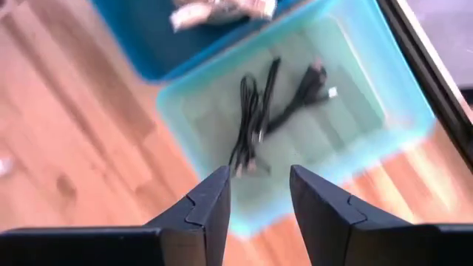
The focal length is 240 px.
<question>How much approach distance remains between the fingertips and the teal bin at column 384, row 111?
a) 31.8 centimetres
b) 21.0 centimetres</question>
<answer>b</answer>
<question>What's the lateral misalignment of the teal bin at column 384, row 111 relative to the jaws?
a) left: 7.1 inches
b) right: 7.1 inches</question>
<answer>b</answer>
